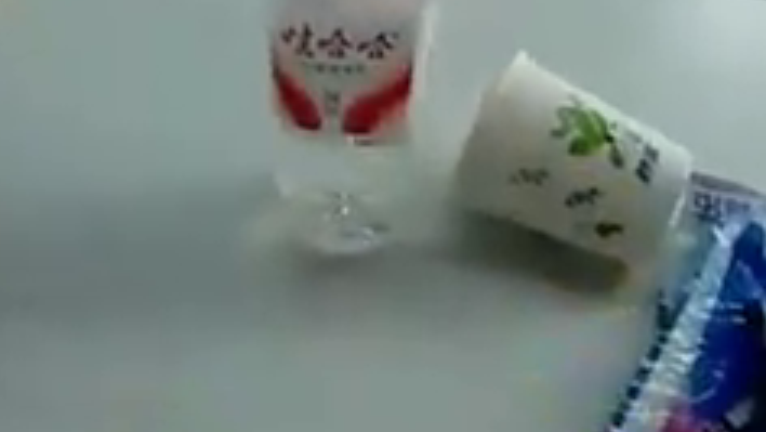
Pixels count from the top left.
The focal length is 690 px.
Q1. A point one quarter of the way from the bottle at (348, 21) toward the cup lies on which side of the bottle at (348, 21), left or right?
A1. right

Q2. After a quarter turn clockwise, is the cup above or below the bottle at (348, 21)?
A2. below

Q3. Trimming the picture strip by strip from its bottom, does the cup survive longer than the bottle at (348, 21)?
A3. no

